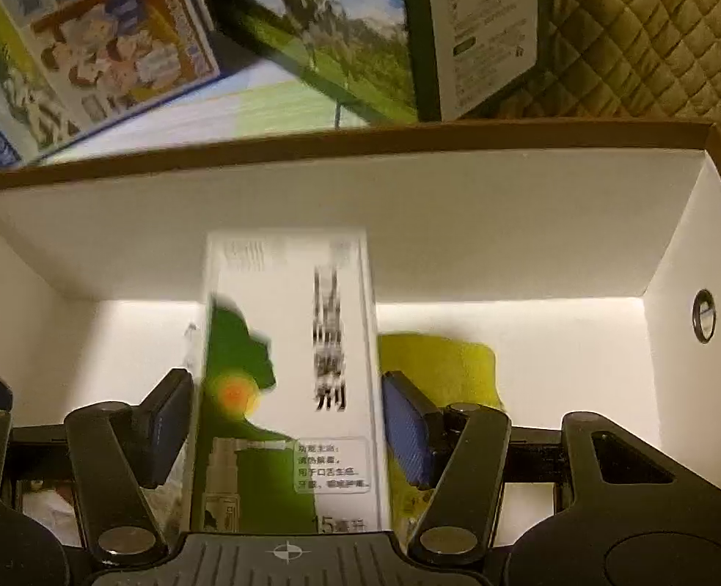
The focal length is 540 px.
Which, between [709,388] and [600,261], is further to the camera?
[600,261]

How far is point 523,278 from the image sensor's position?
9.77 inches

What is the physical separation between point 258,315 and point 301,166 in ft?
0.244

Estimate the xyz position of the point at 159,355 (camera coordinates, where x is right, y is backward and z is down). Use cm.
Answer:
(-10.8, -28.4, 3.5)

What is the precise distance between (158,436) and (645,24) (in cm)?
46.4

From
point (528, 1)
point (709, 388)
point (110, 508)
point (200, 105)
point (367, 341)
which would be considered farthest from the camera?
point (200, 105)

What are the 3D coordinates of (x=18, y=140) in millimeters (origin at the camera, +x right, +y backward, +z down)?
(-274, -371, -121)

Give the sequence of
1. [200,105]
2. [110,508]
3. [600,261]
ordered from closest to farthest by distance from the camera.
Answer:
[110,508] < [600,261] < [200,105]

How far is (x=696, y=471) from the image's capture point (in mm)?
178

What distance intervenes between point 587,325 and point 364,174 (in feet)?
0.453

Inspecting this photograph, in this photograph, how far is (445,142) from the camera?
0.182 meters

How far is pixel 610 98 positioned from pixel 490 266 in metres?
0.295

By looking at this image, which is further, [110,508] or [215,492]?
[215,492]

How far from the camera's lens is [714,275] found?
17.4 centimetres

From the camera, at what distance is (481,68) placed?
0.304 meters

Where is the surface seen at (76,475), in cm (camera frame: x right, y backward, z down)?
(-4.0, -6.9, 2.7)

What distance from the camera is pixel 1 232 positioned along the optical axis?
250mm

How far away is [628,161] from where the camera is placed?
7.02 inches

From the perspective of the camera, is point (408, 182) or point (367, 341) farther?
point (408, 182)

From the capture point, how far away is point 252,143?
7.55 inches

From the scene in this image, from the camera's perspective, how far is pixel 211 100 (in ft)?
1.309

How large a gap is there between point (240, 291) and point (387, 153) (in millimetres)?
76

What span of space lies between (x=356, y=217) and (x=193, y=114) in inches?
9.41
